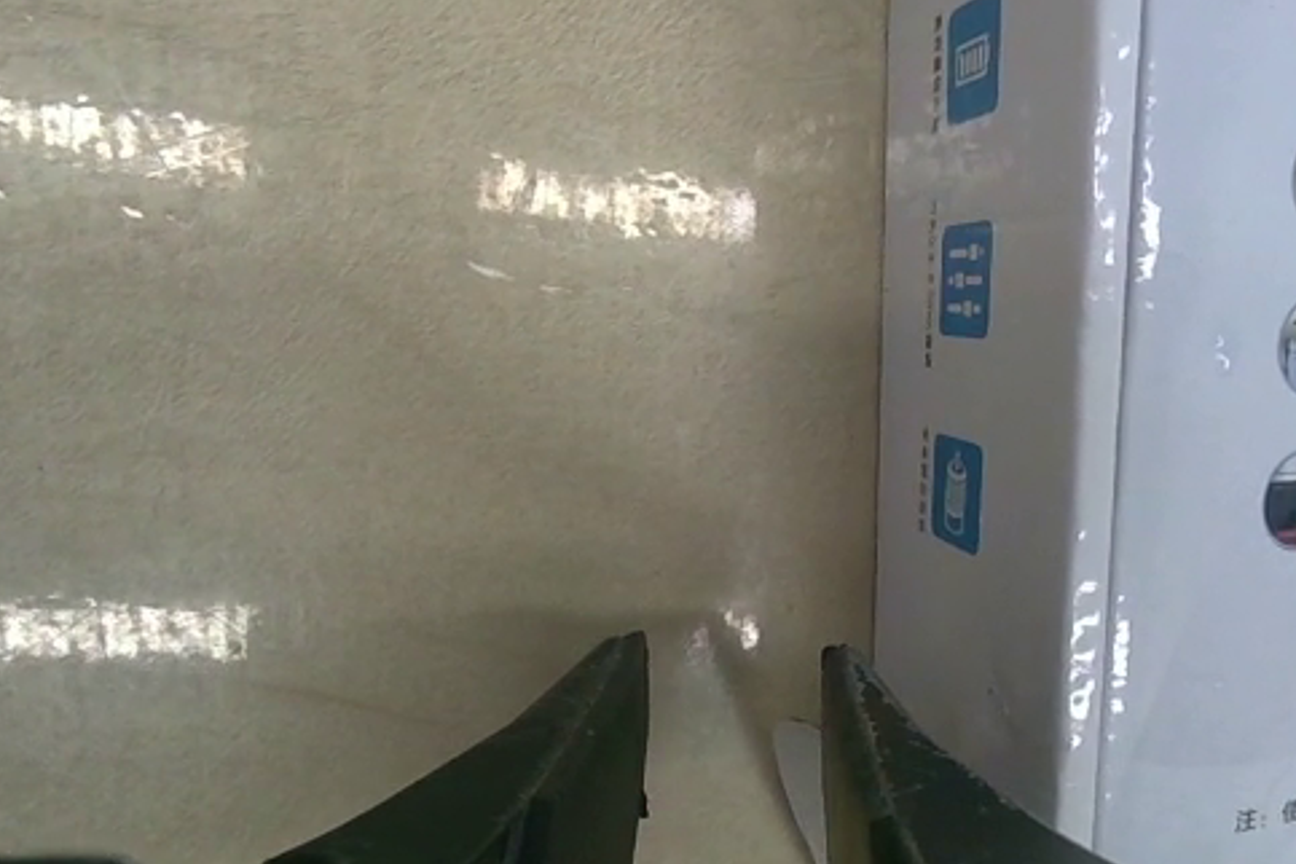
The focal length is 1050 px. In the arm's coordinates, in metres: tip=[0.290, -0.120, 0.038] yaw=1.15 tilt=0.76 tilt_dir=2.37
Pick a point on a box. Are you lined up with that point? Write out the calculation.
Box: pixel (1259, 401)
Spot straight below the gripper: (688, 623)
Gap right in the image ~ 0.059 m
Gap up in the image ~ 0.040 m
Image right, in the arm's axes = (cos(yaw), sin(yaw)) = (cos(1.15), sin(1.15)) = (0.408, 0.913)
Image up, in the arm's axes = (-sin(yaw), cos(yaw)) = (-0.913, 0.408)
Move = gap right * image right + gap up * image up = 0.059 * (0.408, 0.913) + 0.040 * (-0.913, 0.408) = (-0.012, 0.070) m
Target = tip + move = (0.290, -0.120) + (-0.012, 0.070) = (0.278, -0.050) m
Distance to move = sqrt((-0.012)**2 + 0.070**2) = 0.071 m
Lined up (within 0.02 m)? 0.071 >= 0.02, so no
